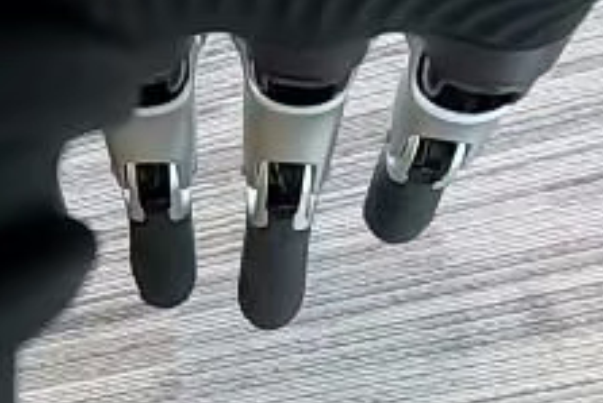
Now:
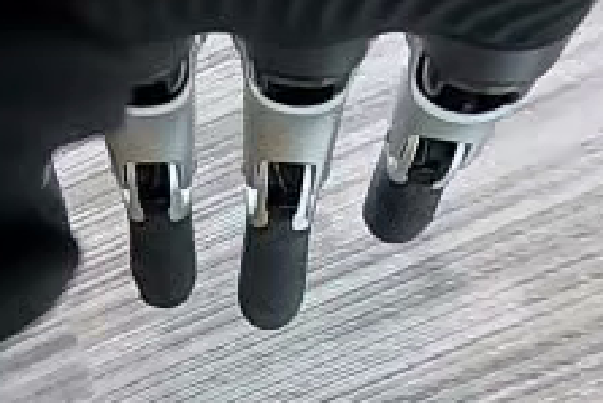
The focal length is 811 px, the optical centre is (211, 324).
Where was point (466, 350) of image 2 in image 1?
[556, 393]
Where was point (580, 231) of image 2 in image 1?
out of view
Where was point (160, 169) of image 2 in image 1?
on the gripper
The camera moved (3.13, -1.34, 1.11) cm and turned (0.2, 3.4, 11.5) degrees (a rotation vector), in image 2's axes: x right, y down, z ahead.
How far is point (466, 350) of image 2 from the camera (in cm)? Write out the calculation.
Same point in image 1: (556, 393)
Lens distortion: small
Corrected for the turn = (556, 393) rotated by (-0.2, -3.4, -11.5) degrees = (508, 330)
Shift in x = 508 − 466 = 42 px
Pixels from centre = 508 − 211 = 297 px
Depth = (focal length × move right − pixels from centre × move ahead) / shift = (811 × 3.13 − 297 × 1.11) / 42 = (2538.43 − 329.67) / 42 = 2208.76 / 42 = 52.6 cm
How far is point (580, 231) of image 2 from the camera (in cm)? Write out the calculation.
Same point in image 1: out of view, so can't triangulate
Depth by eye ≈ 52.8 cm
